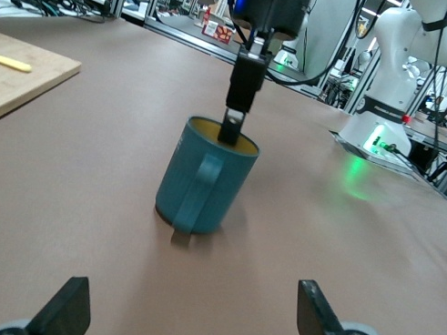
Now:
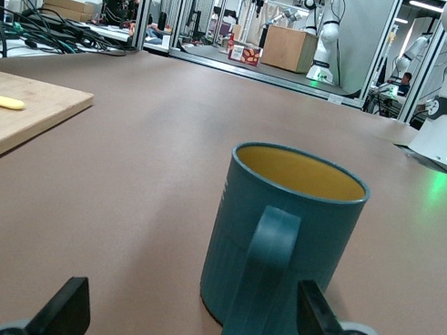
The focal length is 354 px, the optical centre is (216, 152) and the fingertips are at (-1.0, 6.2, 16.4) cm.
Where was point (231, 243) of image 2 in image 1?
[182, 173]
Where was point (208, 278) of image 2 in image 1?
[165, 191]
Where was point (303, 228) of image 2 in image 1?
[224, 166]
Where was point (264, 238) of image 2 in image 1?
[204, 170]
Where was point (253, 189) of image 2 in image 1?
[198, 144]
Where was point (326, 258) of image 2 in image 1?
[232, 186]
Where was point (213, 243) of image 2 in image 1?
[169, 173]
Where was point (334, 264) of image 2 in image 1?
[236, 190]
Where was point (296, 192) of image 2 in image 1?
[222, 147]
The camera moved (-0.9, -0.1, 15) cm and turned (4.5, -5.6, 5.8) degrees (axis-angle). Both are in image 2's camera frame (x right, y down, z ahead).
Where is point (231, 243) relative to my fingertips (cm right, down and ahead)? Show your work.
In image 1: (182, 173)
Lens distortion: small
With the camera's turn undone = (182, 173) rotated by (-4.5, 5.6, -5.8) degrees = (220, 203)
Disparity in y = 203 - 243 = -40 px
Pixels from centre = 203 - 152 = 51 px
Depth = (focal length × move down - pixels from centre × move ahead) / disparity = (354 × (-0.1) - 51 × 15) / (-40) = (-35.4 - 765) / (-40) = -800.4 / (-40) = 20.0 cm
Right of the camera = (x - centre x) × depth / focal length = (231 - 216) × 20.0 / 354 = 0.8 cm
Down from the camera = (y - centre y) × depth / focal length = (243 - 152) × 20.0 / 354 = 5.1 cm
From the fingertips = (right, down, depth) - fingertips = (0.8, 5.1, 20.0) - (-1.0, 6.2, 16.4) = (1.8, -1.1, 3.6) cm
Between the fingers? no
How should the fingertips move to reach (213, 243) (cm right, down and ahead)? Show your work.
In image 1: (169, 173)
Lens distortion: small
With the camera's turn undone = (169, 173) rotated by (-4.5, 5.6, -5.8) degrees = (207, 204)
Disparity in y = 204 - 243 = -39 px
Pixels from centre = 204 - 152 = 52 px
Depth = (focal length × move down - pixels from centre × move ahead) / disparity = (354 × (-0.1) - 52 × 15) / (-39) = (-35.4 - 780) / (-39) = -815.4 / (-39) = 20.9 cm
Right of the camera = (x - centre x) × depth / focal length = (213 - 216) × 20.9 / 354 = -0.2 cm
Down from the camera = (y - centre y) × depth / focal length = (243 - 152) × 20.9 / 354 = 5.4 cm
From the fingertips = (right, down, depth) - fingertips = (-0.2, 5.4, 20.9) - (-1.0, 6.2, 16.4) = (0.8, -0.8, 4.5) cm
Between the fingers? no
